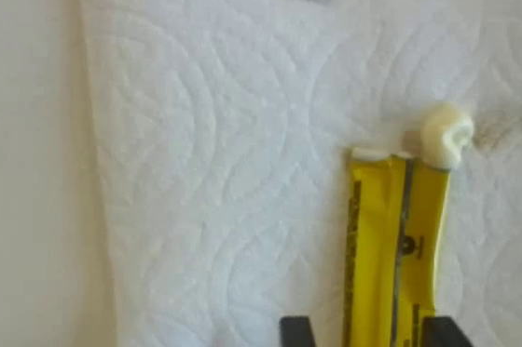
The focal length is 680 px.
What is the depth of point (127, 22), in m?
0.18
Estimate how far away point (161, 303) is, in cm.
21.1
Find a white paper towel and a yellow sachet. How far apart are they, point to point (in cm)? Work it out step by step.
White paper towel: pixel (224, 197), depth ≈ 19.8 cm
Yellow sachet: pixel (372, 310), depth ≈ 20.3 cm
Offset across the image ≈ 5.5 cm
Depth offset = 20.3 - 19.8 = 0.5 cm
Total distance = √(offset across the image² + depth offset²) = √(5.5² + 0.5²) = 5.5 cm
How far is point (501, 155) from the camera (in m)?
0.19
